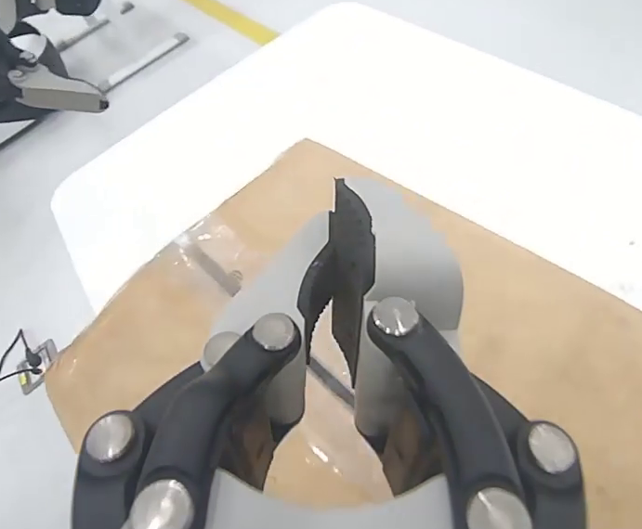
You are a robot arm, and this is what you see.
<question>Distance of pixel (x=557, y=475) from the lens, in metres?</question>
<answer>~0.067 m</answer>
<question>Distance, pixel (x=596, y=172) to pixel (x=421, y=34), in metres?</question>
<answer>~0.340 m</answer>
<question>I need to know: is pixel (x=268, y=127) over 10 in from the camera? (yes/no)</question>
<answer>Yes</answer>
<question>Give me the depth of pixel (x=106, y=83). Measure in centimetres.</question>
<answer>~197.2 cm</answer>
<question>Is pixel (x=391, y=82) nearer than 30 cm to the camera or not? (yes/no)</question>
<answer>No</answer>
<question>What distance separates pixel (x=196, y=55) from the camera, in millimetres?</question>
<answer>~1921 mm</answer>
